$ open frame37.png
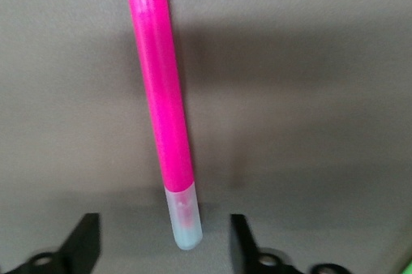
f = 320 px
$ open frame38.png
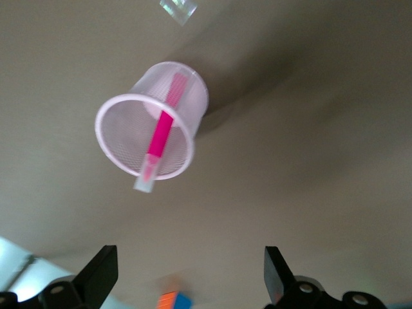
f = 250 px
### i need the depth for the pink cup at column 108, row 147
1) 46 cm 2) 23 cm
2) 23 cm

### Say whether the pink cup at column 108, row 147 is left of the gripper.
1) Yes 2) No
1) Yes

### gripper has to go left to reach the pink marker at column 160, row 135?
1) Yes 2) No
1) Yes

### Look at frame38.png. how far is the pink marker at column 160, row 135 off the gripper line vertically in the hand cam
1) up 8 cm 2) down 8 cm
1) up 8 cm

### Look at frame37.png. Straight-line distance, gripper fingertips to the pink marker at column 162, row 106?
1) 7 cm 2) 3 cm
1) 7 cm

